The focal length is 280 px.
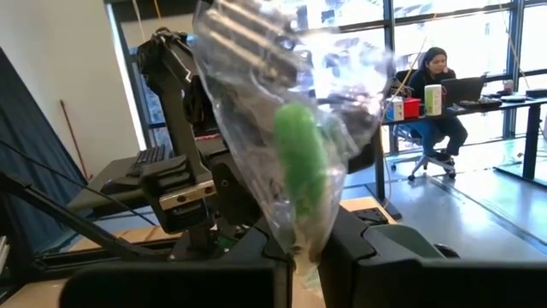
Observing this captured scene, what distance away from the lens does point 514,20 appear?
10.652ft

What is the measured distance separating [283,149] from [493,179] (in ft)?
10.87

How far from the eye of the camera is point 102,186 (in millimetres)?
822

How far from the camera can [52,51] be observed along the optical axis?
2.96 m

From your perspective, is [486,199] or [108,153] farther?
[108,153]

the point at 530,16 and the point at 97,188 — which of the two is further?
the point at 530,16

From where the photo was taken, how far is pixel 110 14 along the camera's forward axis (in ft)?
9.77

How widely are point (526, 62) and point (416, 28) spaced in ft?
4.84

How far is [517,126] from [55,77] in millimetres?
5431

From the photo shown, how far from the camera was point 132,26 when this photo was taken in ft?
9.94

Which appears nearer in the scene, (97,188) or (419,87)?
(97,188)

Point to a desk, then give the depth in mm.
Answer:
[513, 104], 2034 mm

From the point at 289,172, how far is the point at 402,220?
7.789 ft

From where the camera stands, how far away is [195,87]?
0.31 m

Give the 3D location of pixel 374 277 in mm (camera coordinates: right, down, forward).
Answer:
(17, 22, 48)

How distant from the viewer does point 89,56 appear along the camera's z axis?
118.90 inches

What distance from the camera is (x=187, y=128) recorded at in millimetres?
514

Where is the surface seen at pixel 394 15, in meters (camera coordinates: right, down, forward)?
(1.342, -1.598, 3.186)
